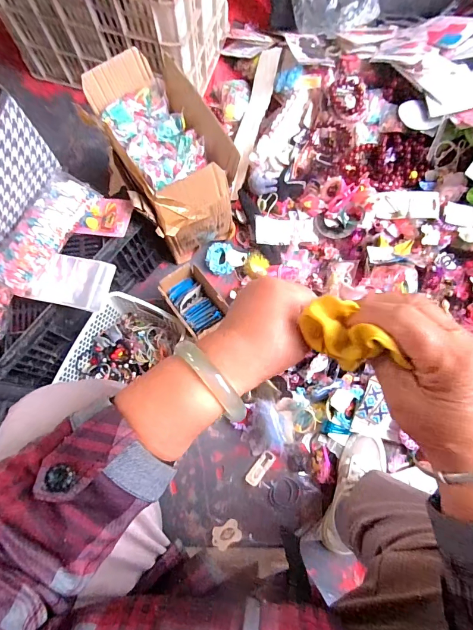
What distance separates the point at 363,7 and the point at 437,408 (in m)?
1.091

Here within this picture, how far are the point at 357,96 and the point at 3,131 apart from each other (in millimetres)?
717

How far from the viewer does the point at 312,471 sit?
28.37 inches

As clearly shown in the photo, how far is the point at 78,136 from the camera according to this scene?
3.271 ft

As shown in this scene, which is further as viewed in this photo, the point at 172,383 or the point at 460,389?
the point at 172,383

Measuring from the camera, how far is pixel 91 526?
0.234 meters

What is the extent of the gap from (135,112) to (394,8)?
31.19 inches

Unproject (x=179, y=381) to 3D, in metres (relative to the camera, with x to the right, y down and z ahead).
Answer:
(-0.040, 0.048, 0.248)

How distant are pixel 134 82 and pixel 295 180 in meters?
0.393

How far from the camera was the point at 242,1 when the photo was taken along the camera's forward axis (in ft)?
3.411

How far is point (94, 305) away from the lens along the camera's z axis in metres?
0.640

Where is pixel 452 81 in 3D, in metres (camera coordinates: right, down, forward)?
(0.474, -0.510, 0.831)

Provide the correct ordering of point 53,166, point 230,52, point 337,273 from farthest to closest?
point 230,52, point 337,273, point 53,166

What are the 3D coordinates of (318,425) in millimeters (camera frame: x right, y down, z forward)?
(163, 225, 708)

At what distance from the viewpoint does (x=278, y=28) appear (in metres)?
1.066

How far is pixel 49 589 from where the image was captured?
226 mm

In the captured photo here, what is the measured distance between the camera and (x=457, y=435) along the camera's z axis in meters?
0.209

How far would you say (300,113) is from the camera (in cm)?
88.1

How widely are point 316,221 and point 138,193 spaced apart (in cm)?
40.9

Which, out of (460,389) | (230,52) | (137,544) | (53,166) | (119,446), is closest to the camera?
(460,389)

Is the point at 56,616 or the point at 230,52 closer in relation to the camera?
the point at 56,616

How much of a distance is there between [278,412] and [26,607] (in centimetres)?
57.3

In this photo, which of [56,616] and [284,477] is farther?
[284,477]
